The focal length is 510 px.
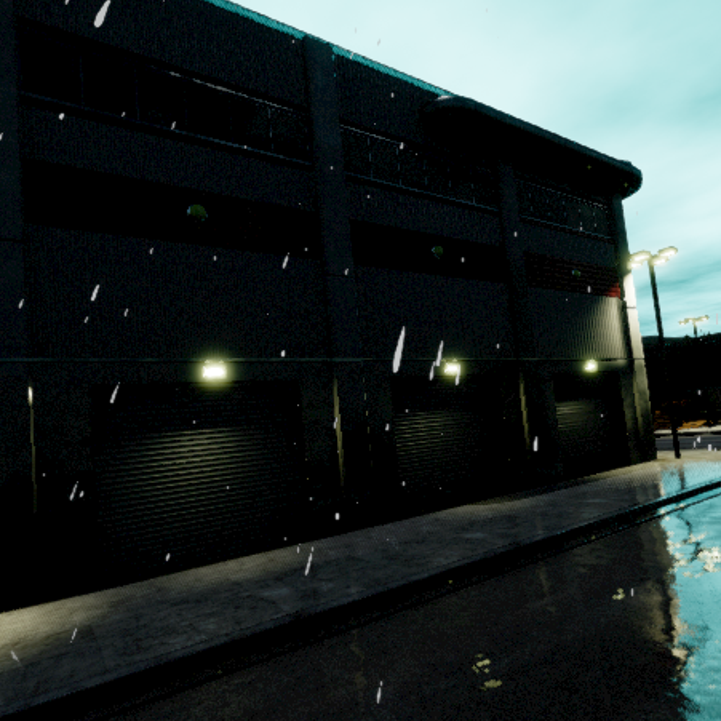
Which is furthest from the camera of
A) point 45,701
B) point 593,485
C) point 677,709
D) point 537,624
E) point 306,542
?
point 593,485

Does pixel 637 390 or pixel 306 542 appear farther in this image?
pixel 637 390

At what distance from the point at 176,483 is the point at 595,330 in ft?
60.1

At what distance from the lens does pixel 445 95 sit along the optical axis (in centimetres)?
1831

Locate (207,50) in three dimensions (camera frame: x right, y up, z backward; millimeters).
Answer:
(-4037, 8339, -14828)

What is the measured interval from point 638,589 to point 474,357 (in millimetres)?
11010

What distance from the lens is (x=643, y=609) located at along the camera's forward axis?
6.95m

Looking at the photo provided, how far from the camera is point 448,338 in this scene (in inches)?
694

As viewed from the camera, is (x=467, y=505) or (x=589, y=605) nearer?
(x=589, y=605)

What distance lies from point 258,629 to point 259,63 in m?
14.9

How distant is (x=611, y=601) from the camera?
292 inches

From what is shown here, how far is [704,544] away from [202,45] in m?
17.4

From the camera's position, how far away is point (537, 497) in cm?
1619

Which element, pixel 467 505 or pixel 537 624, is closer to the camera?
pixel 537 624

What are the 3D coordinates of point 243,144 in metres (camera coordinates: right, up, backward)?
(-3.15, 5.97, -15.05)

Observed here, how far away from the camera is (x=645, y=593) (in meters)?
7.54

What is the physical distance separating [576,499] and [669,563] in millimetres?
6347

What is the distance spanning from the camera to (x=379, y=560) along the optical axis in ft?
35.1

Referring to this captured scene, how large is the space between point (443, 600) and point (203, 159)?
12.3 meters

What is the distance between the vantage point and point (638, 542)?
34.2ft

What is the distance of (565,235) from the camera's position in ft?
72.7

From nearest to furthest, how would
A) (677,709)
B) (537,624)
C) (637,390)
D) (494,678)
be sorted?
(677,709) → (494,678) → (537,624) → (637,390)

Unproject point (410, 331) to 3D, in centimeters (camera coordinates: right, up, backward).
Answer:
(171, 90, -1680)
